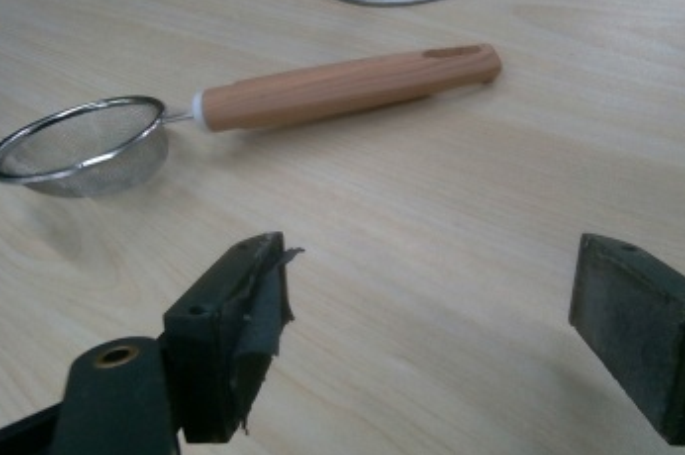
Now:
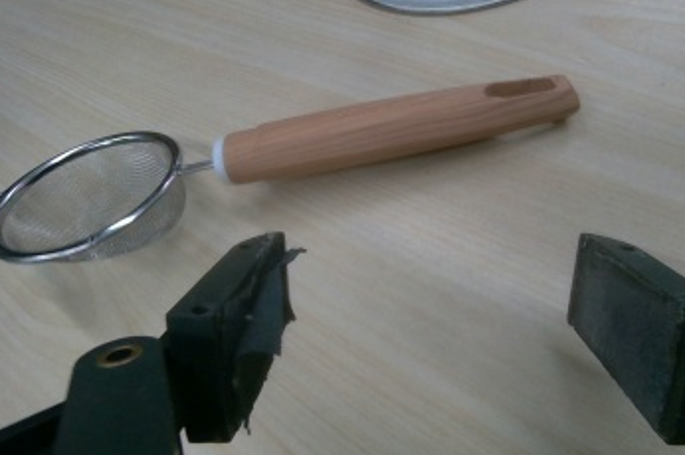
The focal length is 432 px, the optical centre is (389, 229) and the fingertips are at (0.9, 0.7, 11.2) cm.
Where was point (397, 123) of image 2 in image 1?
[350, 78]
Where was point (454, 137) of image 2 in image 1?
[398, 92]
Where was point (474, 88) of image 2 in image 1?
[415, 53]
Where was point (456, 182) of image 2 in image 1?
[400, 132]
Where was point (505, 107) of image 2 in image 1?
[440, 65]
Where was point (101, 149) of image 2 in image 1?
[98, 110]
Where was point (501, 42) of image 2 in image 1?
[444, 24]
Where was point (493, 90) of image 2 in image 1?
[431, 53]
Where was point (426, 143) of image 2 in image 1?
[375, 97]
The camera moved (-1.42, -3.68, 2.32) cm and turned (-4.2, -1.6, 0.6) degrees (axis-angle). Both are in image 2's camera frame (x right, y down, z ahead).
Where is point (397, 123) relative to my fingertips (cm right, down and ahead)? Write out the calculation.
In image 1: (350, 78)
Lens distortion: small
With the camera's turn undone = (350, 78) rotated by (4.2, 1.6, -0.6) degrees = (359, 42)
Shift in y = 42 - 123 = -81 px
Pixels from centre = 42 - 229 = -187 px
Depth = (focal length * move down - pixels from centre * move ahead) / shift = (432 * (-3.68) - (-187) * 2.32) / (-81) = (-1589.76 - (-433.84)) / (-81) = -1155.92 / (-81) = 14.3 cm
Right of the camera = (x - centre x) * depth / focal length = (397 - 389) * 14.3 / 432 = 0.3 cm
Down from the camera = (y - centre y) * depth / focal length = (123 - 229) * 14.3 / 432 = -3.5 cm
Offset = (right, down, depth) - fingertips = (0.3, -3.5, 14.3) - (0.9, 0.7, 11.2) = (-0.6, -4.2, 3.1) cm
Between the fingers? no
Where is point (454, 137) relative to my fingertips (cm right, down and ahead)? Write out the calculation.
In image 1: (398, 92)
Lens distortion: small
With the camera's turn undone = (398, 92) rotated by (4.2, 1.6, -0.6) degrees = (409, 56)
Shift in y = 56 - 137 = -81 px
Pixels from centre = 56 - 229 = -173 px
Depth = (focal length * move down - pixels from centre * move ahead) / shift = (432 * (-3.68) - (-173) * 2.32) / (-81) = (-1589.76 - (-401.36)) / (-81) = -1188.4 / (-81) = 14.7 cm
Right of the camera = (x - centre x) * depth / focal length = (454 - 389) * 14.7 / 432 = 2.2 cm
Down from the camera = (y - centre y) * depth / focal length = (137 - 229) * 14.7 / 432 = -3.1 cm
Offset = (right, down, depth) - fingertips = (2.2, -3.1, 14.7) - (0.9, 0.7, 11.2) = (1.3, -3.8, 3.5) cm
Between the fingers? no
